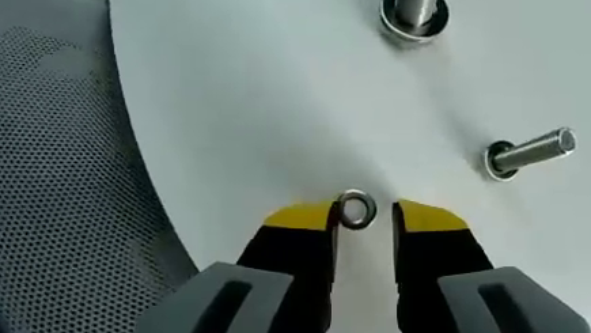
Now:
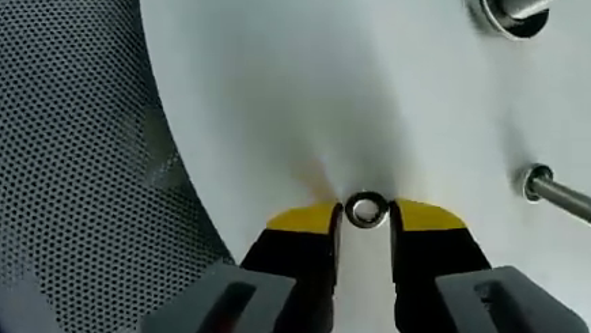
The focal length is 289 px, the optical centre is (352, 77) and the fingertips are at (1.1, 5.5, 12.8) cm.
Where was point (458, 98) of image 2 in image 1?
[391, 104]
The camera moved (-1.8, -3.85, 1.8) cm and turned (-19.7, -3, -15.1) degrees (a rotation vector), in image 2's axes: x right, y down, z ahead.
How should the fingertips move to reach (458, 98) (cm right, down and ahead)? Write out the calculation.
Same point in image 1: (391, 104)
Lens distortion: small
Corrected for the turn = (391, 104) rotated by (19.7, 3, 15.1) degrees = (412, 16)
Disparity in y = 16 - 98 = -82 px
Pixels from centre = 16 - 77 = -61 px
Depth = (focal length · move down - pixels from centre · move ahead) / disparity = (289 · (-3.85) - (-61) · 1.8) / (-82) = (-1112.65 - (-109.8)) / (-82) = -1002.85 / (-82) = 12.2 cm
Right of the camera ≈ 4.7 cm
Down from the camera ≈ 0.9 cm
From the fingertips = (right, down, depth) - fingertips = (4.7, 0.9, 12.2) - (1.1, 5.5, 12.8) = (3.6, -4.6, -0.6) cm
Would closing now pinch that exact spot? no
